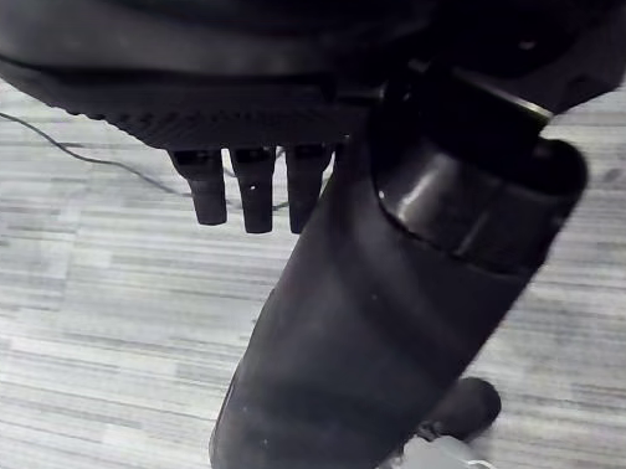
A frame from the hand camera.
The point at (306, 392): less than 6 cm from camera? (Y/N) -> N
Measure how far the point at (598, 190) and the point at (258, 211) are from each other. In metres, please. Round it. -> 0.69 m
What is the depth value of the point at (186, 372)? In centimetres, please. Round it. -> 67 cm
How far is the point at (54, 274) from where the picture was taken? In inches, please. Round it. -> 29 in
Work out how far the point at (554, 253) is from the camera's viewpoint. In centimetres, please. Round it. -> 63 cm
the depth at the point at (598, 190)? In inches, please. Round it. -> 25 in
